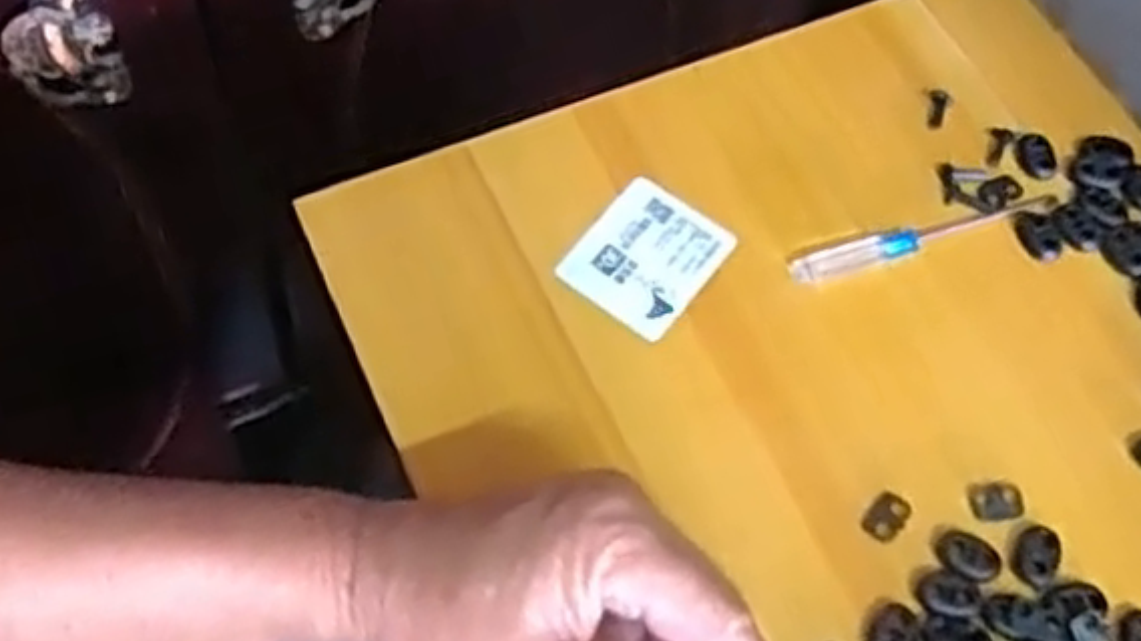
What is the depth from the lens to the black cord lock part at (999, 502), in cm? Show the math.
Edge pixels: (968, 501), (1024, 502)
Actual span parallel to the image plane ≈ 2.0 cm
Apparent span = √((1024 − 968)² + (502 − 501)²) = 56 px
Focal length ≈ 1330 px
Distance = focal length × actual span / apparent span = 1330 × 2.0 / 56 = 47.5 cm
